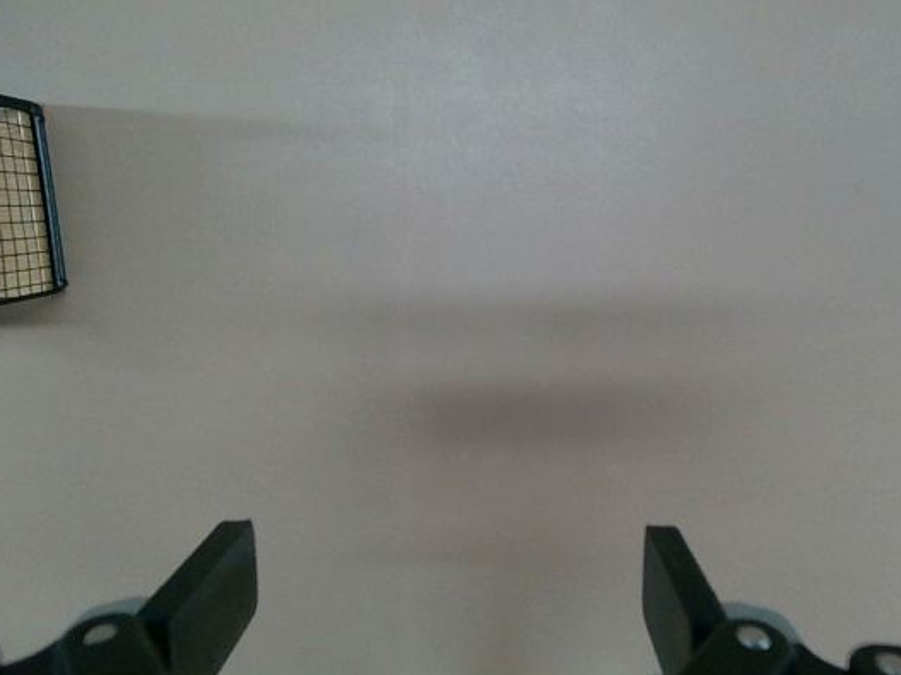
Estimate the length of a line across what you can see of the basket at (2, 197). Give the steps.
Real size ≈ 16.0 cm
Opposite edges: (8, 98), (8, 303)
Size in the image = 303 − 98 = 205 px
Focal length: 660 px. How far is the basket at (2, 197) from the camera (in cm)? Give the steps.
Depth = focal length × real size ÷ size in the image = 660 × 16.0 ÷ 205 = 51.5 cm
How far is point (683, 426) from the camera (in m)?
0.58
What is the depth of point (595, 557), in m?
0.60
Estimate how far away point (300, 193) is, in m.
0.56
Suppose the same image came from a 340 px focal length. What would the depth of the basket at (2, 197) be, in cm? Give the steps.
Depth = focal length × real size ÷ size in the image = 340 × 16.0 ÷ 205 = 26.5 cm
